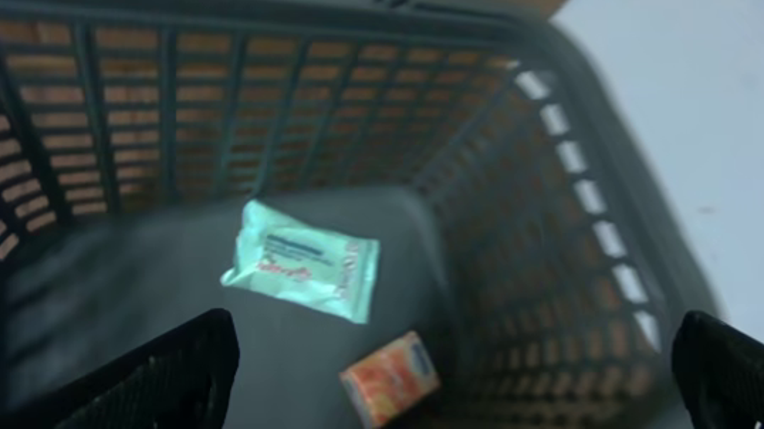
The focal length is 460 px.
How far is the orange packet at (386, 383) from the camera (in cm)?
39.2
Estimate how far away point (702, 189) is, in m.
0.561
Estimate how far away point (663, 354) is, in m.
0.304
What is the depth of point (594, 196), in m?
0.347
